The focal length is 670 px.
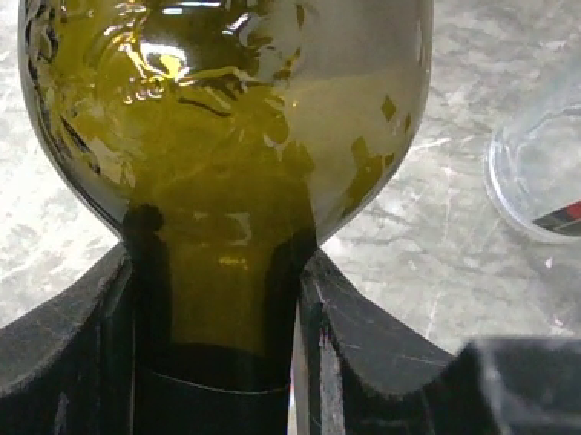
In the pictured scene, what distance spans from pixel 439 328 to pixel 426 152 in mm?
113

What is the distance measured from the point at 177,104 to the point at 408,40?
4.3cm

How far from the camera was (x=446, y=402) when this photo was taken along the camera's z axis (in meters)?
0.042

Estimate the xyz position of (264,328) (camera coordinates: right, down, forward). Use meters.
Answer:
(-0.005, 0.020, 0.122)

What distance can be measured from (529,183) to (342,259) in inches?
4.82

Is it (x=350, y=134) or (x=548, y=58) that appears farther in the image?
(x=548, y=58)

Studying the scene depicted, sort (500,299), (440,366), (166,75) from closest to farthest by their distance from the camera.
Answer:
(440,366), (166,75), (500,299)

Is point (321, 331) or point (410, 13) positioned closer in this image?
point (321, 331)

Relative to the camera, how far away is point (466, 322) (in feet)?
1.394

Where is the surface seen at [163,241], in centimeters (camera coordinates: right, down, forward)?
(-2.2, 0.4, 11.6)

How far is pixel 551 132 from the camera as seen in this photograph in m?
0.341

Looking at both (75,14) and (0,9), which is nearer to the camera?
(75,14)

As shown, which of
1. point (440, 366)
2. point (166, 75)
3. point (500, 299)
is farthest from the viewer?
point (500, 299)

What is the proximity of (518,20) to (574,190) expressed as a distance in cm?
16.7

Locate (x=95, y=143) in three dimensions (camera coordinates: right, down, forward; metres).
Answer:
(-0.033, -0.013, 0.111)

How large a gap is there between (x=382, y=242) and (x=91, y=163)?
1.091ft

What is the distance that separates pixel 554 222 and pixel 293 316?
0.297 meters

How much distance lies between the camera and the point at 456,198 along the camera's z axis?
43.7cm

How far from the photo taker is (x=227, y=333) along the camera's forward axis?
120 mm

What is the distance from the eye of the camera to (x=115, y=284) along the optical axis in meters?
0.114

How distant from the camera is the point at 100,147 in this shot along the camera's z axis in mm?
111

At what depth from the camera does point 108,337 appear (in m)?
0.101

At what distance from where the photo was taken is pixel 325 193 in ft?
0.383
